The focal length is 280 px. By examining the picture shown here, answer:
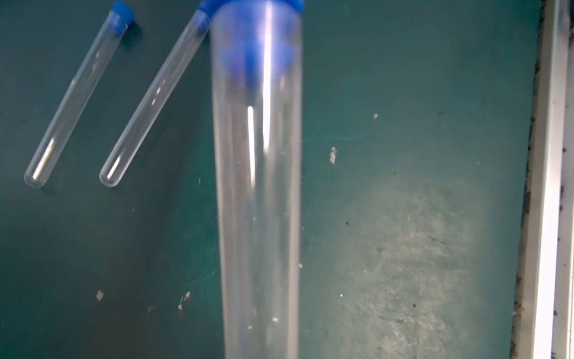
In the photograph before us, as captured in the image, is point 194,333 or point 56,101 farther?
point 56,101

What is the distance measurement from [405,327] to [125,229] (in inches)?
7.59

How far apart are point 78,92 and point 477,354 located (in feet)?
1.073

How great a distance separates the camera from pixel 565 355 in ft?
0.531

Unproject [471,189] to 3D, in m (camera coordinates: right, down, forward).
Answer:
(0.120, 0.008, 0.195)

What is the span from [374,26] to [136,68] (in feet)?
0.619

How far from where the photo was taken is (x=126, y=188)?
0.191 m

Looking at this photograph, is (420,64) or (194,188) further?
(420,64)

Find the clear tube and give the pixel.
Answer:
(258, 213)

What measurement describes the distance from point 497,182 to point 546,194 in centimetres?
3.0

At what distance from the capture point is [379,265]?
17.6 cm

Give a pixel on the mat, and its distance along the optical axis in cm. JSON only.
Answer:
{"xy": [384, 171], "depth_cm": 19.8}

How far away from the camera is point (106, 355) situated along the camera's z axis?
0.501 ft

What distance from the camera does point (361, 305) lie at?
167 millimetres

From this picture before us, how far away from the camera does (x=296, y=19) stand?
0.068 m

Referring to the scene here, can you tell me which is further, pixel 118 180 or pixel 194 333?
pixel 118 180

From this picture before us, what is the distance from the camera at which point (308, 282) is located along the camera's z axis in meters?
0.172

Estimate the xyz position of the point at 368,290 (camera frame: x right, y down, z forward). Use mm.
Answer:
(50, 66, 171)

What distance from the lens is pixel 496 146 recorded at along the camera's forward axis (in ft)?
0.675
